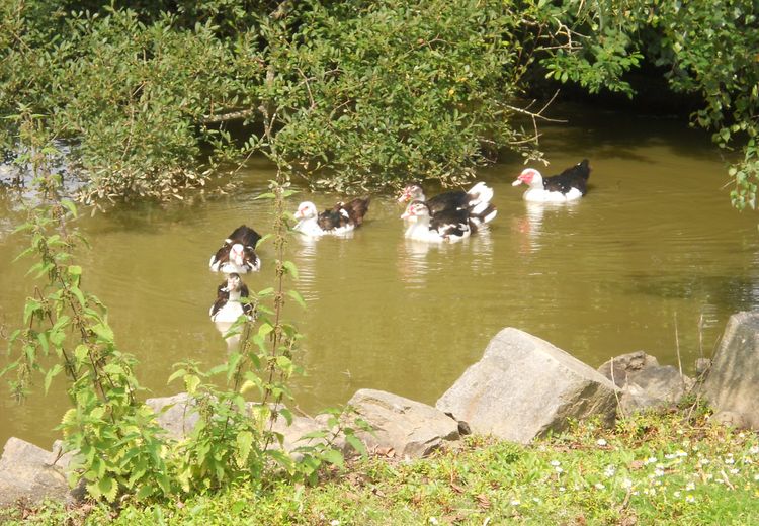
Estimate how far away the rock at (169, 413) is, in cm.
1346.1
